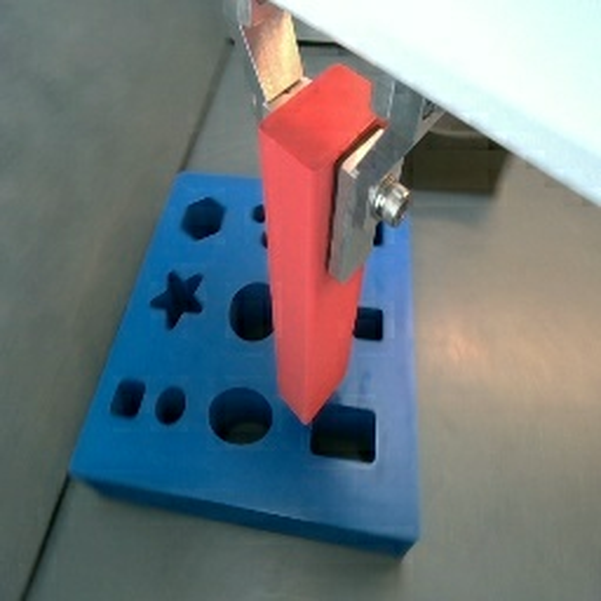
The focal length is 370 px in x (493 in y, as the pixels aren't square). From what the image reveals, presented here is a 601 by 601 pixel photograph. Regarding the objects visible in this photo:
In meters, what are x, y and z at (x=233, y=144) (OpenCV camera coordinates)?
(-0.077, -0.152, 0.470)

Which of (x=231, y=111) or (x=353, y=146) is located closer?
(x=353, y=146)

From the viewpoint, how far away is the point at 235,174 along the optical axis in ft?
1.459

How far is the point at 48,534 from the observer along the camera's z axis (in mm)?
276

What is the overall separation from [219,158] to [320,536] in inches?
13.71

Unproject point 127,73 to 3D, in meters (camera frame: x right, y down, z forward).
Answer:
(-0.186, -0.194, 0.410)

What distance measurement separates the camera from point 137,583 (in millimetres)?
258

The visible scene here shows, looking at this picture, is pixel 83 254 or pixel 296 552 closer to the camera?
pixel 296 552

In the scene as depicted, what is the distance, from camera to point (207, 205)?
0.360 meters

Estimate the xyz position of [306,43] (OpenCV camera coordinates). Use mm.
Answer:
(20, -305, 572)

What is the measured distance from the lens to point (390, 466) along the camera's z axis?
9.27 inches

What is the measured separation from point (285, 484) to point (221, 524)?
72mm

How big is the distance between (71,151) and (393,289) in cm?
31.1

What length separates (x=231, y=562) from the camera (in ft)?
0.856

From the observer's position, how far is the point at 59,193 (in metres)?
0.330

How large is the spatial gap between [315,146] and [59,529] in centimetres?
29.5

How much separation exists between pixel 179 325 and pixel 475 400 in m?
0.247

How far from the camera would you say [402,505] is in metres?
0.225

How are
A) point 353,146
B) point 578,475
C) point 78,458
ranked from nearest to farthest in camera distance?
point 353,146 < point 78,458 < point 578,475

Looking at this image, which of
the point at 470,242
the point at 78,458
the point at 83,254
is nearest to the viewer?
the point at 78,458

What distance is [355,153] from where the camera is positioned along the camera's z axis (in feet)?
0.390

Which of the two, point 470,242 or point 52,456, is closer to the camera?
point 52,456

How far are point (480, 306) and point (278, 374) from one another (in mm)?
224
